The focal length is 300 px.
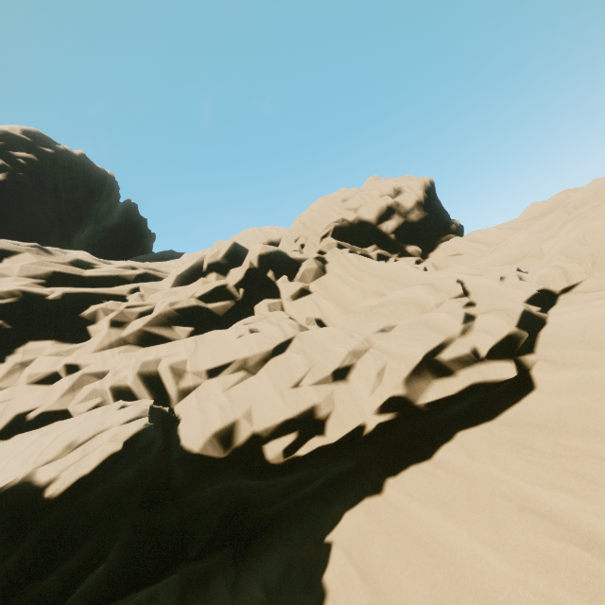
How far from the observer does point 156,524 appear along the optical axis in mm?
9016

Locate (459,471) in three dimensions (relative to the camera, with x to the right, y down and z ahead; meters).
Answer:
(3.51, 3.76, 6.74)

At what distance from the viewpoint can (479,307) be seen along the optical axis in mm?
9680

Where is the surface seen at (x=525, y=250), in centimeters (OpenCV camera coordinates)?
(1080, -250, 1467)

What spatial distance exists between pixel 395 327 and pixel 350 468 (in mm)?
4989

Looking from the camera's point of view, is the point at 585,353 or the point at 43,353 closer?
the point at 585,353

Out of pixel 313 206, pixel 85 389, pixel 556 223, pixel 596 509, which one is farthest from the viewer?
pixel 313 206

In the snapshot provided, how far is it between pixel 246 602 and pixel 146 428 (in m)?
5.52

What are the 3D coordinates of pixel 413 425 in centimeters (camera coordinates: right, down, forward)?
(302, 335, 822)

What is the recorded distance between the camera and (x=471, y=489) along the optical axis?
247 inches

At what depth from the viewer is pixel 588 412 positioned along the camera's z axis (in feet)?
19.5

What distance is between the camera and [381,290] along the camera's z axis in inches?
543

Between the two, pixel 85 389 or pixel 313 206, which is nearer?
pixel 85 389

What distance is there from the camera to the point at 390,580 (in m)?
5.89

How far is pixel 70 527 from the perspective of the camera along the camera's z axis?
5.98 meters

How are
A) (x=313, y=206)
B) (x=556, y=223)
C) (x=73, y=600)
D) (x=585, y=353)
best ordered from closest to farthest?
(x=585, y=353), (x=73, y=600), (x=556, y=223), (x=313, y=206)

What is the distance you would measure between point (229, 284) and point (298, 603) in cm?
1287

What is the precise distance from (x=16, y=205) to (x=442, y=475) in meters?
43.7

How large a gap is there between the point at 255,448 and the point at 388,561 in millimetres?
3865

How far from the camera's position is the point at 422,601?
5355 mm

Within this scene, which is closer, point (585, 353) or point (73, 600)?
point (585, 353)

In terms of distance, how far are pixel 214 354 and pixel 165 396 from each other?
2162mm

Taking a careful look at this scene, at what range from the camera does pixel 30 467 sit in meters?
6.29
